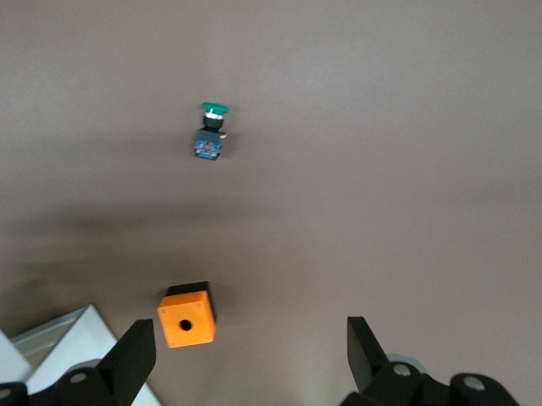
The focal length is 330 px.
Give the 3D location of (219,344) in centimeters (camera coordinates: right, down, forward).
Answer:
(-9.9, 26.2, 60.9)

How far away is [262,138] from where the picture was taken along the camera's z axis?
50.1 centimetres

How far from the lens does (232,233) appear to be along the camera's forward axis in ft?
1.787

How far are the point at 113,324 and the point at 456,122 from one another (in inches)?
26.53

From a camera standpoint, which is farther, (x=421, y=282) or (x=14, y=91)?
(x=421, y=282)

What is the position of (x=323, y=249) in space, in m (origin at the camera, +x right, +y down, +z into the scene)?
(0.085, 0.078, 0.558)

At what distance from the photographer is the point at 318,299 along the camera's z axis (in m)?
0.585

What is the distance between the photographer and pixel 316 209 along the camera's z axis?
536 millimetres

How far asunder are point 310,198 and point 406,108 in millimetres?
199

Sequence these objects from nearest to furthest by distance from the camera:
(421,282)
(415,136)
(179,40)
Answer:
(179,40)
(415,136)
(421,282)

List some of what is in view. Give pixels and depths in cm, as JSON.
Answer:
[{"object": "green-capped switch", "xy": [211, 130], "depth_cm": 47.7}]

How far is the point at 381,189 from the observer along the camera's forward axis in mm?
530

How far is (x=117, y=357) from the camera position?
0.384 ft

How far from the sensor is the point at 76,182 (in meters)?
0.513

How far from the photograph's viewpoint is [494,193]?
53.6 centimetres

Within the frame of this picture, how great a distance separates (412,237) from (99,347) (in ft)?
1.840

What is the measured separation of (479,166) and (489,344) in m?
0.359

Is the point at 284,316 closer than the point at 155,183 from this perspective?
No
